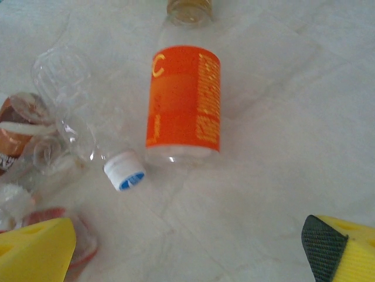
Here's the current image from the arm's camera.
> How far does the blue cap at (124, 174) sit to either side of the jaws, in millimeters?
left 52
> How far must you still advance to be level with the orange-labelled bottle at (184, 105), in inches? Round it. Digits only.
3
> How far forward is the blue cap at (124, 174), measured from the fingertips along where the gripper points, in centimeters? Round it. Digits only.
9
